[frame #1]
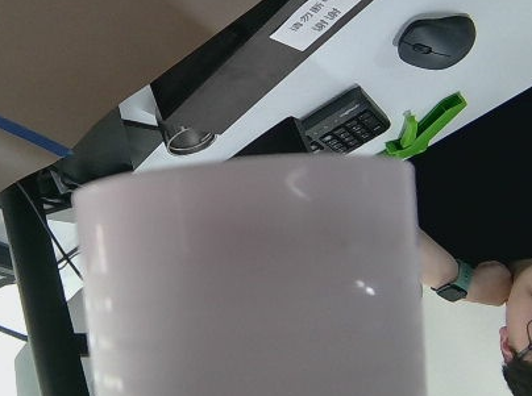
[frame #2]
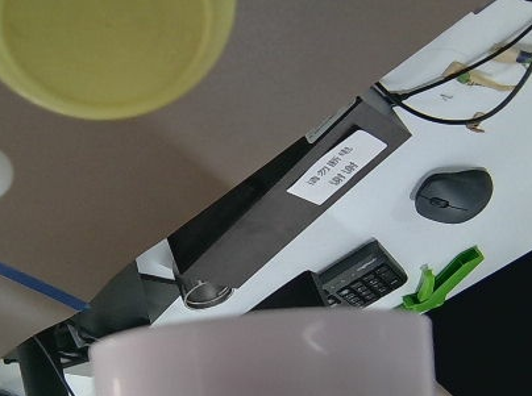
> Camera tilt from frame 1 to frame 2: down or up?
up
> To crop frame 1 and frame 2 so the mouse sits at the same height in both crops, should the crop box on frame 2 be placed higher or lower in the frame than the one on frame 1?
lower
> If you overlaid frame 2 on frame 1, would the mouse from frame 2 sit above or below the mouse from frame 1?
below
